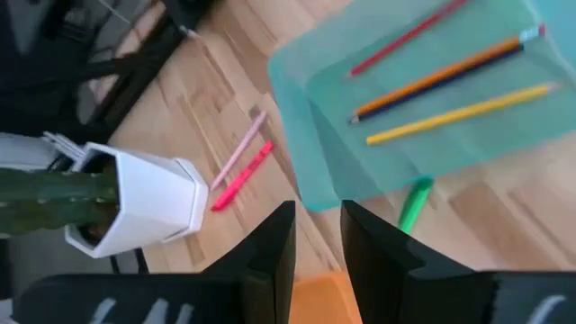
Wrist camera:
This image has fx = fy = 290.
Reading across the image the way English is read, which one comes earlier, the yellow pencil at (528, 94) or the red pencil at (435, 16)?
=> The red pencil.
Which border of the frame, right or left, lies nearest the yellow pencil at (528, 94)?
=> Right.
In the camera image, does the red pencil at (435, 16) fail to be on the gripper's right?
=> No.
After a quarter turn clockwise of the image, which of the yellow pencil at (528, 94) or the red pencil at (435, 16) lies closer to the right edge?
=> The red pencil.
